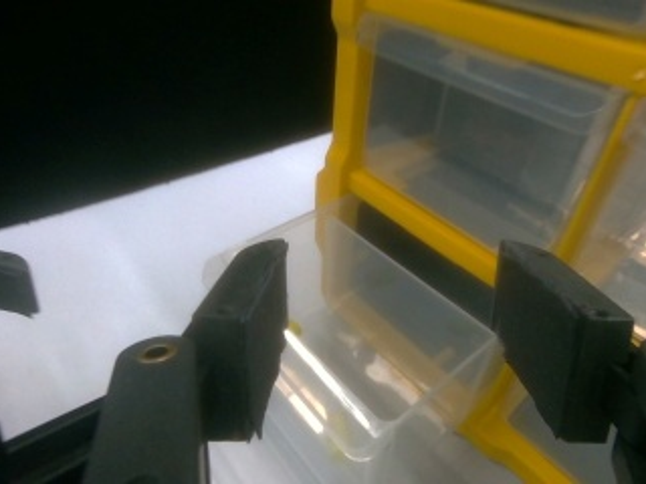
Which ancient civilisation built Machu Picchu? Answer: The Inca
Is the drawer seen at 368,380 nearer the camera than point 65,190, or is it the reverse? Answer in a sentence. Answer: The nearer one is the drawer seen at 368,380.
What's the depth of point 600,394 in this frame? A rough figure will do. Tell me briefly. Answer: Somewhere near 7 cm.
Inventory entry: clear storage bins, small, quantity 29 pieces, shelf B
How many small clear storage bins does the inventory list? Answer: 29 pieces
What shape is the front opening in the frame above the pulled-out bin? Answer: Roughly rectangular
Where along the depth axis is point 550,85, counting from the camera? A rough figure will do. Tell me briefly. Answer: Maybe 14 cm.
Tell me the distance between the drawer seen at 368,380 and point 550,462. A rough figure will do. Answer in a sentence. Answer: The distance is about 11 cm.
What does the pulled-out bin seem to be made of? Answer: It seems to be made of clear plastic.
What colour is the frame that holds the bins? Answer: The frame is yellow.
